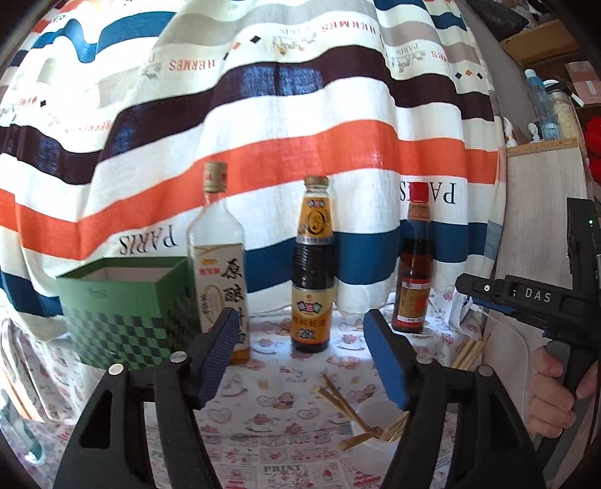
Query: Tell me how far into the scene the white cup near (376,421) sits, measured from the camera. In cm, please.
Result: 24.2 cm
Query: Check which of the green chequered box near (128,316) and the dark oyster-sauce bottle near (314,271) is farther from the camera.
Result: The dark oyster-sauce bottle
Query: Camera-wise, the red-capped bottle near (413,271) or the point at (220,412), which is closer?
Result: The point at (220,412)
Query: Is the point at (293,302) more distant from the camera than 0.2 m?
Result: Yes
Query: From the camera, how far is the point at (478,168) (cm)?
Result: 30.7 cm
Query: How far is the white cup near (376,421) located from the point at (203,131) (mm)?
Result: 468 mm
